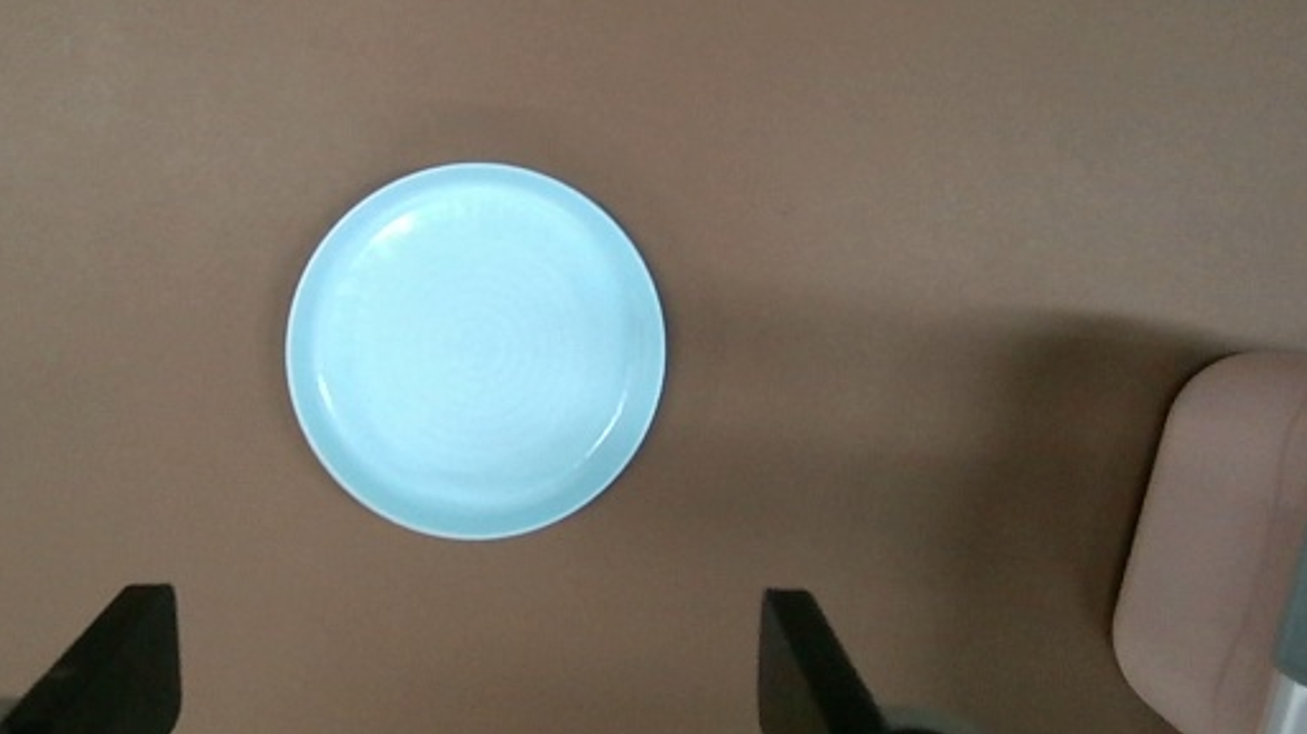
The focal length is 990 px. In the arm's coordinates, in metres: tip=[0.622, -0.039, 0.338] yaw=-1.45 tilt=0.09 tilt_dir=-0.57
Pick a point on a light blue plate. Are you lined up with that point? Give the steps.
Light blue plate: pixel (475, 347)
Where the gripper would land: (472, 384)
Gap right in the image ≈ 0.001 m
Gap up in the image ≈ 0.019 m
Image right, in the arm's axes = (cos(yaw), sin(yaw)) = (cos(-1.45), sin(-1.45)) = (0.121, -0.993)
Image up, in the arm's axes = (-sin(yaw), cos(yaw)) = (0.993, 0.121)
Move = gap right × image right + gap up × image up = 0.001 × (0.121, -0.993) + 0.019 × (0.993, 0.121) = (0.019, 0.001) m
New position = tip + move = (0.622, -0.039) + (0.019, 0.001) = (0.641, -0.038) m
Distance to move = √(0.019² + 0.001²) = 0.019 m
Lined up (within 0.02 m)? 0.019 < 0.02, so yes
